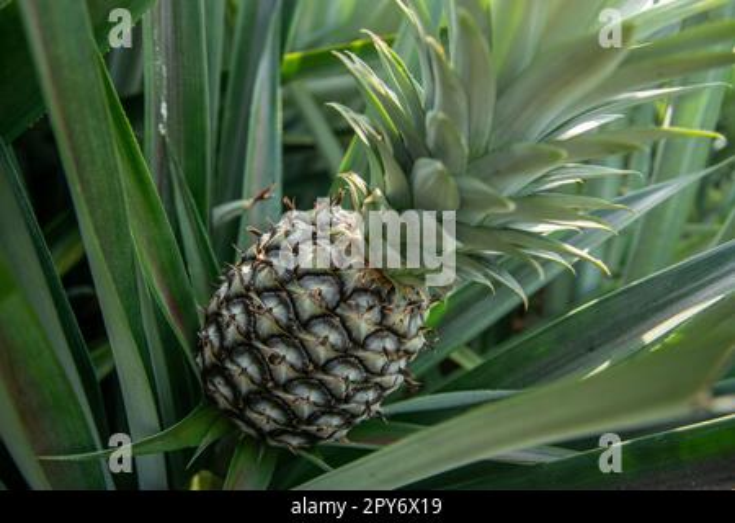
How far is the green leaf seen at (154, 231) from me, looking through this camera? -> 70.1 centimeters.
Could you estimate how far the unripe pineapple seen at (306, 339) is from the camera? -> 69.6 centimeters.
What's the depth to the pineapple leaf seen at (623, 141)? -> 63.6 centimeters.
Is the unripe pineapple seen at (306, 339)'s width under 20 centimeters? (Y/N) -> Y.
